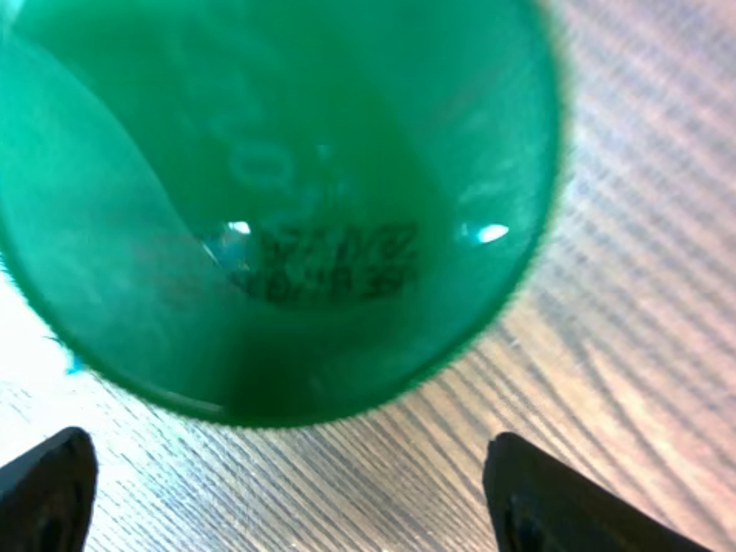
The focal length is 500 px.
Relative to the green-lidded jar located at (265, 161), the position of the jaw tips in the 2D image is lower.
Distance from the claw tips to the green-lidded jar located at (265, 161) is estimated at 6.2 cm.
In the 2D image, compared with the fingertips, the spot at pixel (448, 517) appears lower.
